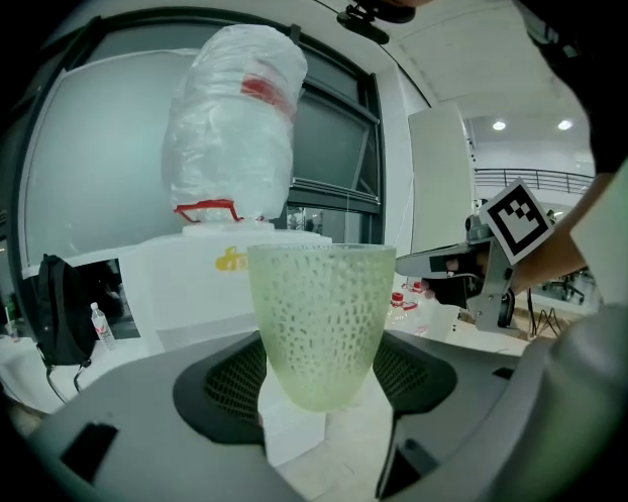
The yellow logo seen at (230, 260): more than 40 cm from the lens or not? No.
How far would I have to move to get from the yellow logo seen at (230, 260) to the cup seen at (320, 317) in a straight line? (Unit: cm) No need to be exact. About 15 cm.
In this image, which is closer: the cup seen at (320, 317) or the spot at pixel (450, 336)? The cup seen at (320, 317).
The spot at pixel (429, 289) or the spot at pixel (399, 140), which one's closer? The spot at pixel (429, 289).
